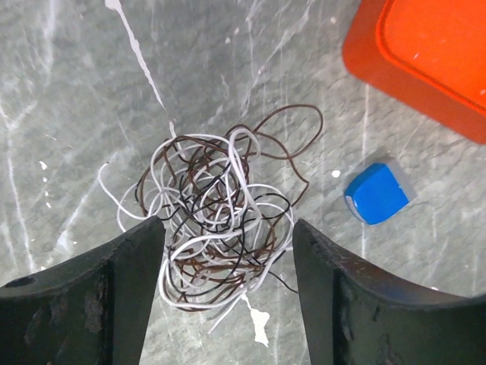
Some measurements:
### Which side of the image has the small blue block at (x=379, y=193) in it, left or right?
right

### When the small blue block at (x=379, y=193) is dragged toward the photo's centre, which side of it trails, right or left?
right

